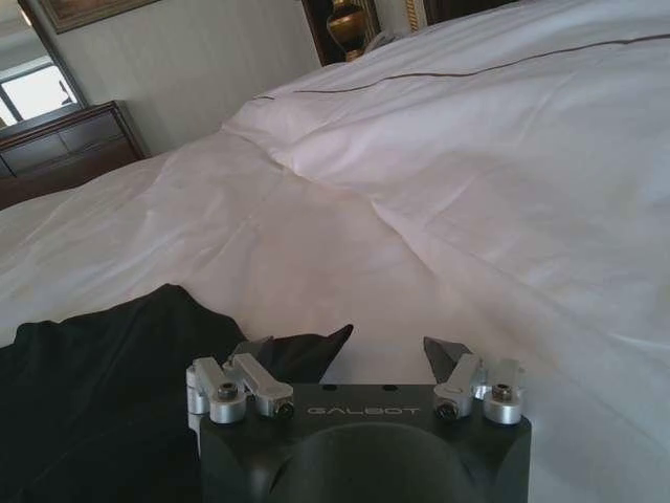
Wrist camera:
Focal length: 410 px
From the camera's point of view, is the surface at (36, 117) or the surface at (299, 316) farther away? the surface at (36, 117)
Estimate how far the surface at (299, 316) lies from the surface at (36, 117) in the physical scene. approx. 340 cm
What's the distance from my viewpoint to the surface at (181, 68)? approx. 304 cm
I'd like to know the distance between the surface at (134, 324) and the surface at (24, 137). approx. 285 cm
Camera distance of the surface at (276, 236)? approx. 39 cm
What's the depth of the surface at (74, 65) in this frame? approx. 282 cm
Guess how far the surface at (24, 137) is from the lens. approx. 248 cm
